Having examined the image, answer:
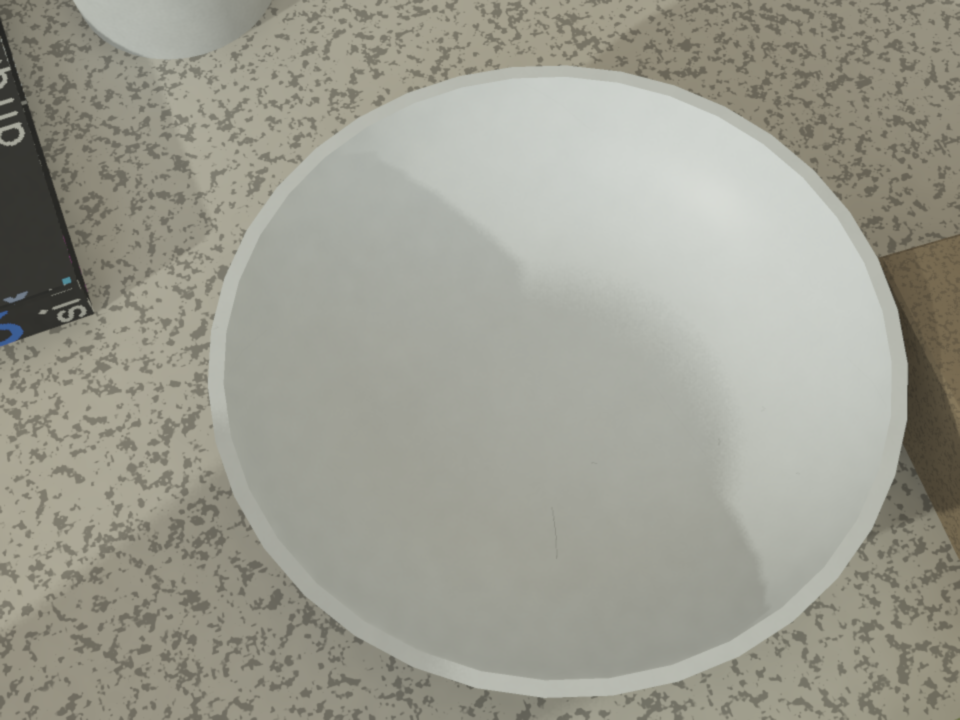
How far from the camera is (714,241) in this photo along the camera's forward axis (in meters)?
0.300

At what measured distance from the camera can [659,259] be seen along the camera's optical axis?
0.999ft

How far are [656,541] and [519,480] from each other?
1.21 inches

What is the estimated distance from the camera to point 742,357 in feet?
0.965

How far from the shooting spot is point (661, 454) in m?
0.288

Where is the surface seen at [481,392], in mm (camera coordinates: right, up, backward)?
(0, -7, -294)

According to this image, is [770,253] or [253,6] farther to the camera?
[253,6]

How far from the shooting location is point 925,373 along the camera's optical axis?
0.892 feet

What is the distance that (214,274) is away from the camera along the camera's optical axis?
1.023 ft

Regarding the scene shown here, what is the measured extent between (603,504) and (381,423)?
0.164 feet

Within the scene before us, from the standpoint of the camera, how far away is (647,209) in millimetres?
304

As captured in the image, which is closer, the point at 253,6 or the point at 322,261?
the point at 322,261

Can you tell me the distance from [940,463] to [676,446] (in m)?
0.053

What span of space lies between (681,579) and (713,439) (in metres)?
0.034

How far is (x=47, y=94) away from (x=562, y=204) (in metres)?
0.130

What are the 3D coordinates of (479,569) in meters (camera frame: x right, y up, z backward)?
(0.000, -0.042, -0.276)

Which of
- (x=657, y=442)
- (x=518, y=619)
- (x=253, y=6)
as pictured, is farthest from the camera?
(x=253, y=6)

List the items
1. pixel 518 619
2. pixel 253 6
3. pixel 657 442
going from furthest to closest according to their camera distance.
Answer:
pixel 253 6
pixel 657 442
pixel 518 619

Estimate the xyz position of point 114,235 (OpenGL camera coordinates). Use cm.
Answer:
(-8.4, 2.9, -31.6)

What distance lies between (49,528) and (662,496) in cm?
12.8

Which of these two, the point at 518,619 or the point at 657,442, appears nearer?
the point at 518,619

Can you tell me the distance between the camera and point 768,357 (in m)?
0.291

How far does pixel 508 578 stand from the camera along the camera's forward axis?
0.904ft
